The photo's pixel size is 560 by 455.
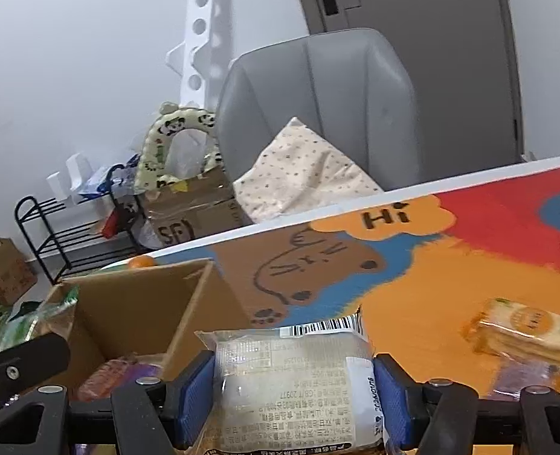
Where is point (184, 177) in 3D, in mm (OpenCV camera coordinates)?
(-378, -202, 1764)

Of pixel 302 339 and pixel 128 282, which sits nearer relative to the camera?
pixel 302 339

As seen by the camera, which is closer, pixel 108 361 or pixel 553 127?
pixel 108 361

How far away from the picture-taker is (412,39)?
1717 mm

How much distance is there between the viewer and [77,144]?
201.5cm

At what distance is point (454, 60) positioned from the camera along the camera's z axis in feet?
5.70

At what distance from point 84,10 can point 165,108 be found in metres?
0.72

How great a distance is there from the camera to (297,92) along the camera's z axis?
1.04 m

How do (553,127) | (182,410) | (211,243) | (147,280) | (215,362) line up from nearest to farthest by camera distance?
(182,410) → (215,362) → (147,280) → (211,243) → (553,127)

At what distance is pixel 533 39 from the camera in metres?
1.46

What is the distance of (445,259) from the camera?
0.40 m

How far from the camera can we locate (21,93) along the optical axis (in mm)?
1896

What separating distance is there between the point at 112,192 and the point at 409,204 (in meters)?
1.57

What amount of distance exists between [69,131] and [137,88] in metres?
0.43

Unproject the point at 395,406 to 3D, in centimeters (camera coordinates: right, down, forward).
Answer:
(2.7, 4.2, 9.9)

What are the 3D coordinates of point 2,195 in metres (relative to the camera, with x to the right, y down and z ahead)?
(-1.534, -0.198, 2.165)

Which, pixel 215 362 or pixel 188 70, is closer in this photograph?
pixel 215 362

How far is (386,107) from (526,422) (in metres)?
0.94

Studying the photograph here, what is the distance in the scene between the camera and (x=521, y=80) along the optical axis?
1.70 metres

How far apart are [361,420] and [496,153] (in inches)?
82.56

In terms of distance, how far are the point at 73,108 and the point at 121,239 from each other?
68.5 cm

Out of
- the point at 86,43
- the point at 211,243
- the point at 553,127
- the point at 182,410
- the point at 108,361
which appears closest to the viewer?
the point at 182,410

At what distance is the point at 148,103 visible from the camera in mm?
1906
